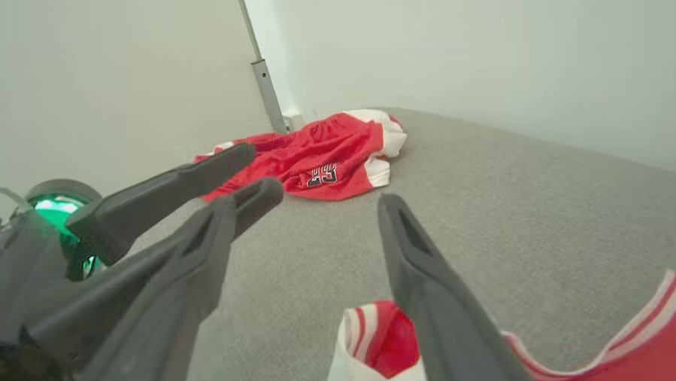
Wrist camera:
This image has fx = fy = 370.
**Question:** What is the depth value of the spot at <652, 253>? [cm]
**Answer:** 28

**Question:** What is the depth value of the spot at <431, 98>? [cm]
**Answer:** 75

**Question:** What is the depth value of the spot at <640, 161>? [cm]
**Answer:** 50

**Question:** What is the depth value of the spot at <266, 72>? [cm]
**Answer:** 115

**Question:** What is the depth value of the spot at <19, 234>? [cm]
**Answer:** 13

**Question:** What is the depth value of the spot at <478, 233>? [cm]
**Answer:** 35

